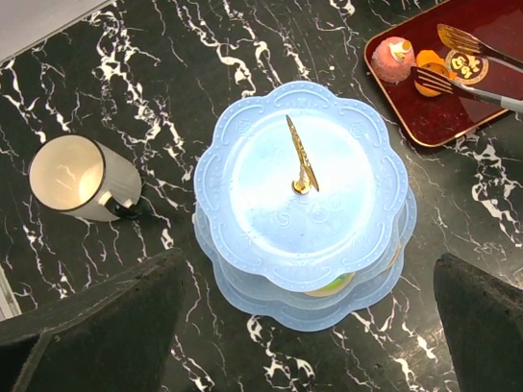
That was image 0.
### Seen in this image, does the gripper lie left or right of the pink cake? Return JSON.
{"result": "left"}

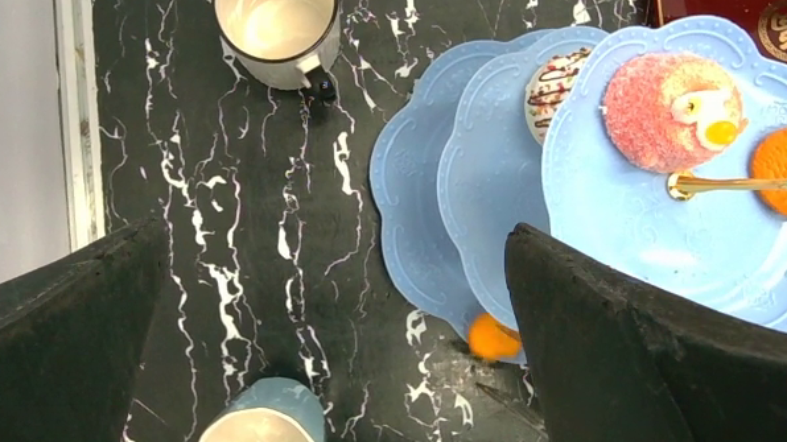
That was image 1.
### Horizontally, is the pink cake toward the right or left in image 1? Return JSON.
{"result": "right"}

